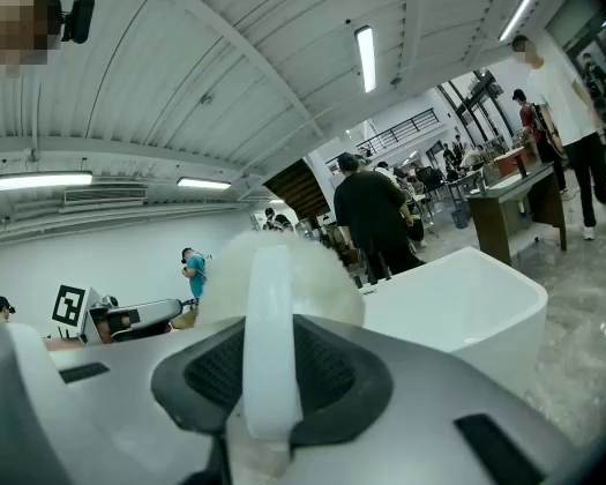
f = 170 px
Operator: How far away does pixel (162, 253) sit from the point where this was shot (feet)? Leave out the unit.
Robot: 8.9
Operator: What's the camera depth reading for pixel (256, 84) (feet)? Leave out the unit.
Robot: 5.2
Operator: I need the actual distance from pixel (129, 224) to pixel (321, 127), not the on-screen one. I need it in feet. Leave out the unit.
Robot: 13.8
